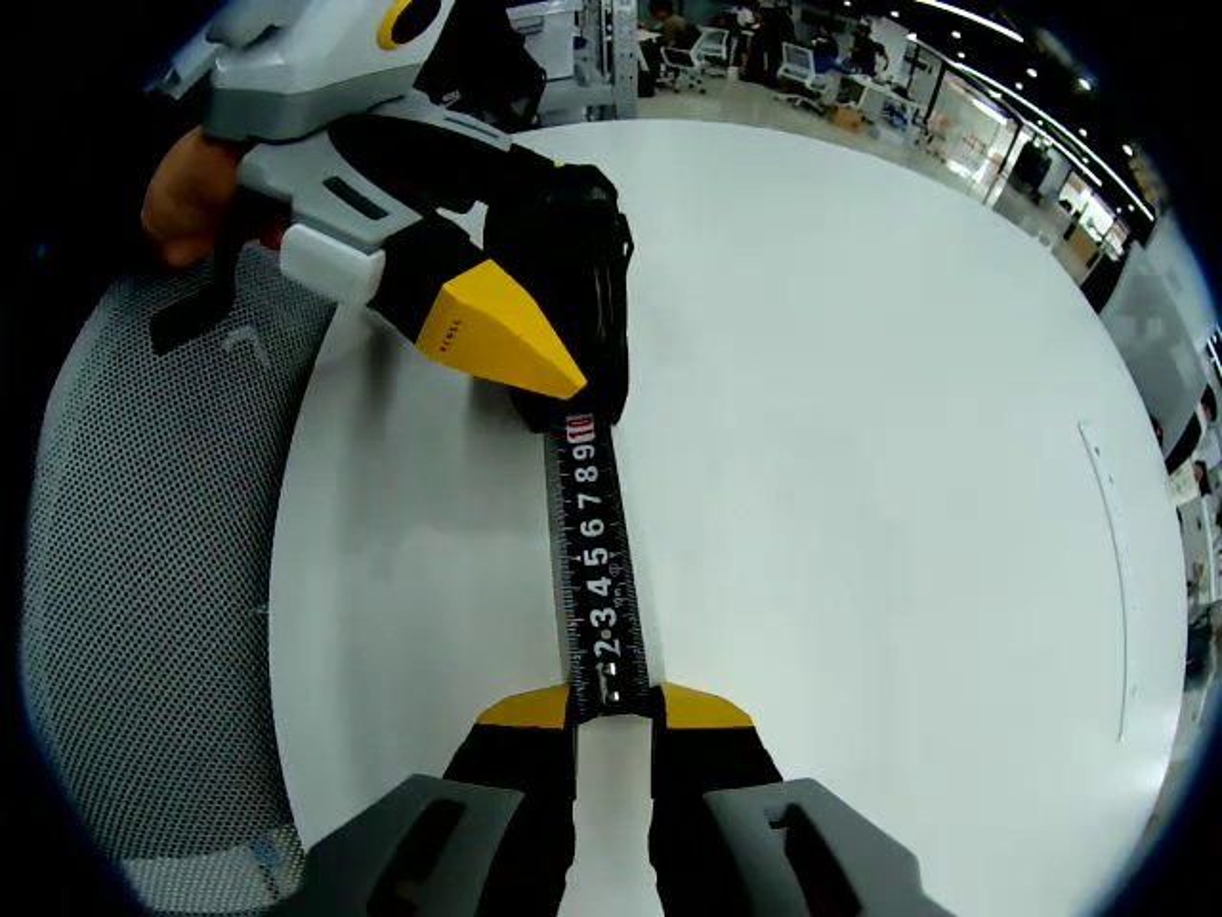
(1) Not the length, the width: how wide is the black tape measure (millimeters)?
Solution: A gripper closing on the black tape measure needs an opening of about 23mm.
